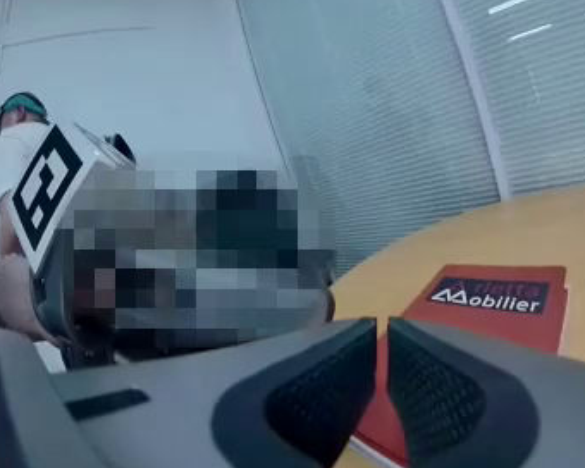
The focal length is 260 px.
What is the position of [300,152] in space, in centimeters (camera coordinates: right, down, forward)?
(2.8, -42.0, 131.9)

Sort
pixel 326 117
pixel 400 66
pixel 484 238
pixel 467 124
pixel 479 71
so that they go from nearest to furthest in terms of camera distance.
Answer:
pixel 484 238 → pixel 479 71 → pixel 467 124 → pixel 400 66 → pixel 326 117

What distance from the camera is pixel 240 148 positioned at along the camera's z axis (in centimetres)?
154.2

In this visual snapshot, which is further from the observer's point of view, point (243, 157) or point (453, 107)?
point (243, 157)

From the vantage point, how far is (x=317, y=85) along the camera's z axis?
41.46 inches

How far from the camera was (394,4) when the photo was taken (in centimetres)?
63.2

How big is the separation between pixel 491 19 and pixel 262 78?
118.0 centimetres

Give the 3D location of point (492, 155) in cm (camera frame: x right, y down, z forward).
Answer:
(60.8, -22.9, 60.7)

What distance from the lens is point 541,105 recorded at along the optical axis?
1.443ft

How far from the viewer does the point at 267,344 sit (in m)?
0.10

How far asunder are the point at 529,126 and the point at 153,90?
170.2 cm

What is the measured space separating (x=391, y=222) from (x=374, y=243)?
0.16m

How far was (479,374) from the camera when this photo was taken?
2.12 inches

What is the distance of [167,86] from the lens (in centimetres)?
130.4

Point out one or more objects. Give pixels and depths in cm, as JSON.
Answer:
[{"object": "book", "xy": [491, 310], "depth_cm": 21.1}]

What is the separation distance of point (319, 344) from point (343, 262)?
136.0 cm

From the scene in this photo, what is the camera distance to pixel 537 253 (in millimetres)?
327

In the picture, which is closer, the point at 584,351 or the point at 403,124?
the point at 584,351
